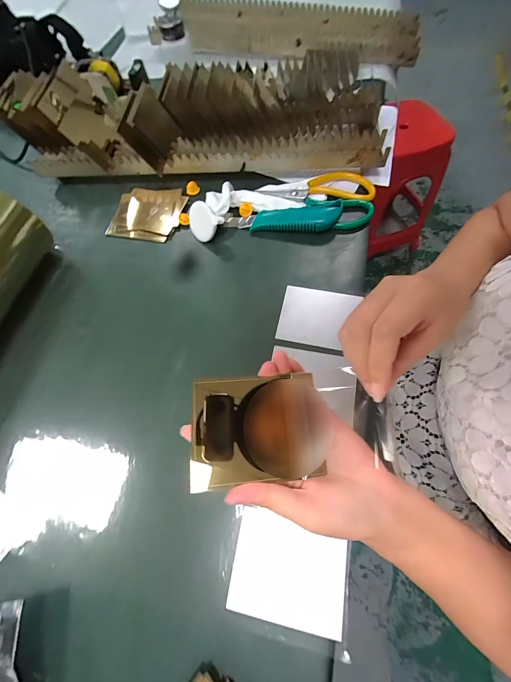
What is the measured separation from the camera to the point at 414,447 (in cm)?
36.9

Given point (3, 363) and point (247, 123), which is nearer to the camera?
point (3, 363)

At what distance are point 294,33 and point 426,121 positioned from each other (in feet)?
1.590

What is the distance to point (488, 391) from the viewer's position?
243 mm

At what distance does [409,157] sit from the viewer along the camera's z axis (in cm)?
89.1

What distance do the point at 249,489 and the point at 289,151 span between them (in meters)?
0.455

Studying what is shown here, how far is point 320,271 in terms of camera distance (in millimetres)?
400

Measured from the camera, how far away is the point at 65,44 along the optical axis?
0.612 meters

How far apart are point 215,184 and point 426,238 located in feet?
3.862

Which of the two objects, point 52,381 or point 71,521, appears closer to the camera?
point 71,521

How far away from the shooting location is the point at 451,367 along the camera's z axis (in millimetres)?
280

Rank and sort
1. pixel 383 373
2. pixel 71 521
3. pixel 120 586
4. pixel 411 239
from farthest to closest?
1. pixel 411 239
2. pixel 71 521
3. pixel 120 586
4. pixel 383 373

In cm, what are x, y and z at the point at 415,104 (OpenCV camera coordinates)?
(47.0, -69.5, 85.3)

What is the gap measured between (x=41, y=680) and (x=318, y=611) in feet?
0.791

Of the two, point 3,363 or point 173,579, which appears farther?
point 3,363

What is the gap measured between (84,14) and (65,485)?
1034mm

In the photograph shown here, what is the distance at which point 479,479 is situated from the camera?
0.747 feet

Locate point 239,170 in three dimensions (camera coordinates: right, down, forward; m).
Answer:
(-0.025, -0.268, 0.457)

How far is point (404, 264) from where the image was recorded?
1.243 metres

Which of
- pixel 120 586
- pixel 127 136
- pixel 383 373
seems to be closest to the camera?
pixel 383 373

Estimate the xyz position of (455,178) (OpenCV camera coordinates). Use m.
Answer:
(0.995, -0.811, 1.444)

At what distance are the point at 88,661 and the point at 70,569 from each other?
2.82 inches

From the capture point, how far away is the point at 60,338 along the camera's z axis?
0.374 metres
